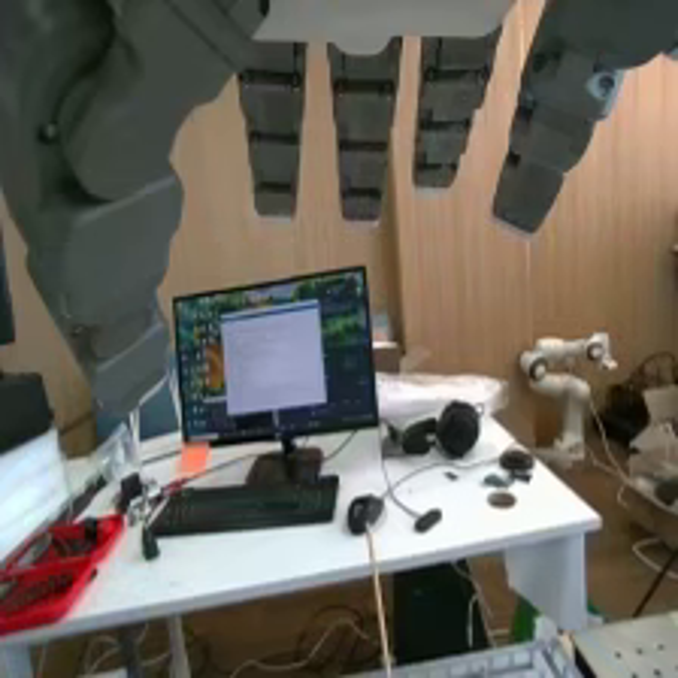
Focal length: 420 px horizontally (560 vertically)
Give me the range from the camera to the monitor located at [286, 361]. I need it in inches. 44.3 in
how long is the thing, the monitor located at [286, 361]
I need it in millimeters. 531 mm
